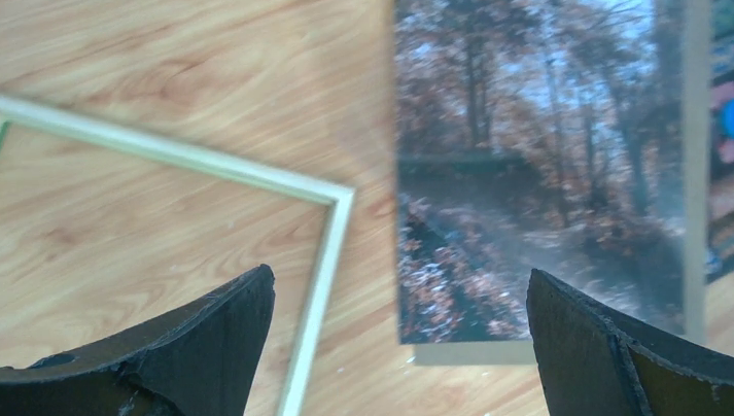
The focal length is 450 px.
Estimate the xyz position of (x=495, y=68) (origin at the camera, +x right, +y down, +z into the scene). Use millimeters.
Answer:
(131, -141, 448)

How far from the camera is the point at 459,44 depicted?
44.9 centimetres

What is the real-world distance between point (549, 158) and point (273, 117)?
11.01 inches

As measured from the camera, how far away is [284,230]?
1.440ft

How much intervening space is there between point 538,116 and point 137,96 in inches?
15.40

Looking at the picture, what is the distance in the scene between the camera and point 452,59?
17.67 inches

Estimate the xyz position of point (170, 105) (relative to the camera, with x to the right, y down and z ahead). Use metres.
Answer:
(-0.186, -0.097, 0.442)

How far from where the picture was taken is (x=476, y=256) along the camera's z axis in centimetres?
44.0

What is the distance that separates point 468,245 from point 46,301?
0.390 metres

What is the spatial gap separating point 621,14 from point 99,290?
0.573 m

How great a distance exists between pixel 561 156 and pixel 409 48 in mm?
188

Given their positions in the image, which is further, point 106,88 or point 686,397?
point 106,88

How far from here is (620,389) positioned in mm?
82

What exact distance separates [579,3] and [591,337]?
0.457 meters

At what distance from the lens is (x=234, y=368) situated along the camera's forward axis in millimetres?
116

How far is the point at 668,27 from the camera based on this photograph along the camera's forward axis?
17.28 inches

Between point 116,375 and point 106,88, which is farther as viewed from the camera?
point 106,88

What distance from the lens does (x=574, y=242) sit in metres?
0.438

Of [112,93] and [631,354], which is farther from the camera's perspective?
[112,93]

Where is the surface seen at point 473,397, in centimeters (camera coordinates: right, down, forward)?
(10.8, 19.3, 43.8)

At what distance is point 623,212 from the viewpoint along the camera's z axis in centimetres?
43.6
